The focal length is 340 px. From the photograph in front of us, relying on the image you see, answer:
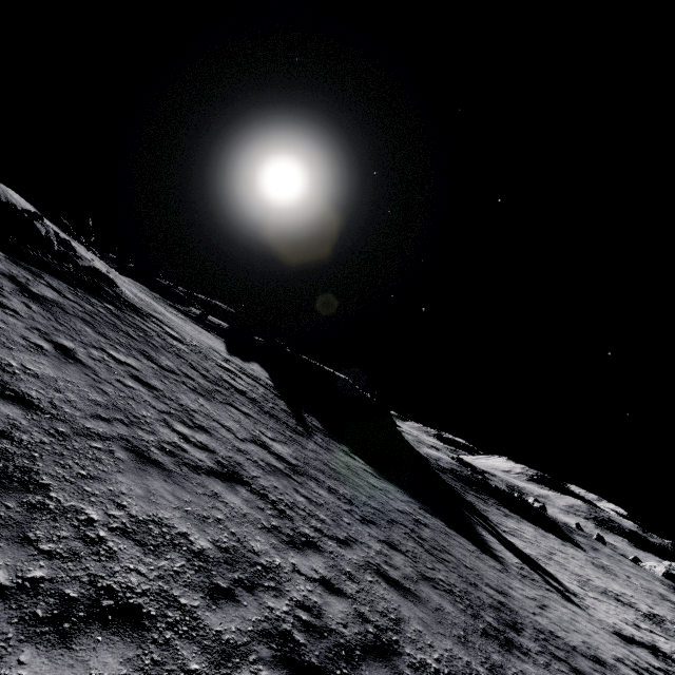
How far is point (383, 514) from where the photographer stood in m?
11.8

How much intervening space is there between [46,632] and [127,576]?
0.94 meters

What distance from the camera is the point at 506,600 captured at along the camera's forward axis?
36.2 feet

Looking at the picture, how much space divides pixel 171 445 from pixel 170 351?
345 inches

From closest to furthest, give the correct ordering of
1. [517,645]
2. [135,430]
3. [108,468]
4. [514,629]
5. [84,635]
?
[84,635], [108,468], [135,430], [517,645], [514,629]

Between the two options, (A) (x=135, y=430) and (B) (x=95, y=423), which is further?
(A) (x=135, y=430)

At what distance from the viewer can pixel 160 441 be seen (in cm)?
711

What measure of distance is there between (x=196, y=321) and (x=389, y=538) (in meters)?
30.1

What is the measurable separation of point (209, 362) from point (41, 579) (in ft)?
50.5

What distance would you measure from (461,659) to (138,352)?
40.2 ft

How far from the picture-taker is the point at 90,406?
22.0ft

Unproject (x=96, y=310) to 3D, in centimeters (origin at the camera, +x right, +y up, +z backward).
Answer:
(-983, 110, -1377)

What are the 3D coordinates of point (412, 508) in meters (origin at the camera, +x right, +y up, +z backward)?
(3.40, -7.72, -15.21)

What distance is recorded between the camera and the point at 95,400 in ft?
23.2

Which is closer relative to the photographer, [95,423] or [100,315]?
[95,423]

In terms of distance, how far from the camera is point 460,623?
7.58 m

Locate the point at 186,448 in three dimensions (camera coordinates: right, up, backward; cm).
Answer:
(-336, -247, -748)

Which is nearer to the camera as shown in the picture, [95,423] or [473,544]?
[95,423]

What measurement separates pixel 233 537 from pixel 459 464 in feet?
196

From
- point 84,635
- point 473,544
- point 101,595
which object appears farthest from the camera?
point 473,544

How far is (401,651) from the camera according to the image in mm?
5477

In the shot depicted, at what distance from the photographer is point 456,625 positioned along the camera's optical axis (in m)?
7.38

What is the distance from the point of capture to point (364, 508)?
36.3 feet
